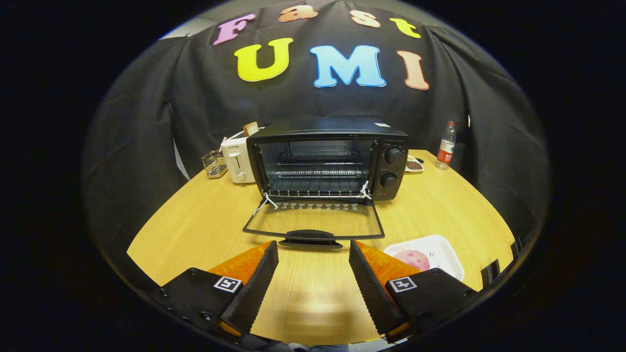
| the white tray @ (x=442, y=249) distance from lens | 22 centimeters |
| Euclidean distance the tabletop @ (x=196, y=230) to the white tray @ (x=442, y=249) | 59 centimeters |
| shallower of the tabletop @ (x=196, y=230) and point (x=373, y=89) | the tabletop @ (x=196, y=230) |
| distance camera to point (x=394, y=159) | 29 centimeters |
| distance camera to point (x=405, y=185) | 43 centimeters |
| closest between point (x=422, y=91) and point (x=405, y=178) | point (x=405, y=178) |
